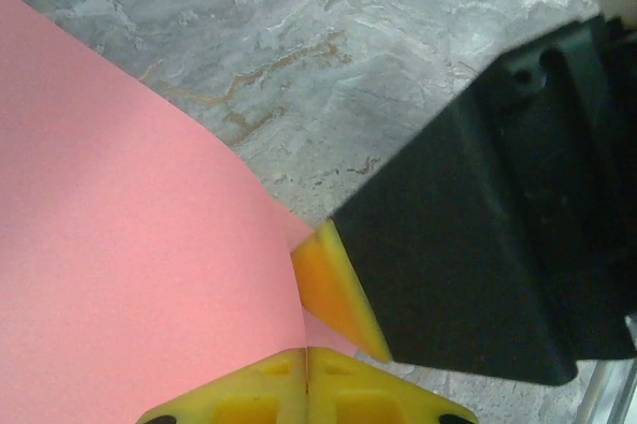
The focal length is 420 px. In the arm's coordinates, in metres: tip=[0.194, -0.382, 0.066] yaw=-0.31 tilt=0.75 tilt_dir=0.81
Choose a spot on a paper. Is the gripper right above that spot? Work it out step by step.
Paper: pixel (122, 273)
Spot straight below the gripper: (251, 352)
Gap right in the image ≈ -0.040 m
Gap up in the image ≈ 0.024 m
Image right, in the arm's axes = (cos(yaw), sin(yaw)) = (cos(-0.31), sin(-0.31)) = (0.952, -0.305)
Image up, in the arm's axes = (-sin(yaw), cos(yaw)) = (0.305, 0.952)
Move = gap right · image right + gap up · image up = -0.040 · (0.952, -0.305) + 0.024 · (0.305, 0.952) = (-0.031, 0.035) m
Goal = tip + move = (0.194, -0.382) + (-0.031, 0.035) = (0.163, -0.347) m
Length of the move = √((-0.031)² + 0.035²) = 0.047 m
Lined up (within 0.02 m)? 0.047 ≥ 0.02, so no
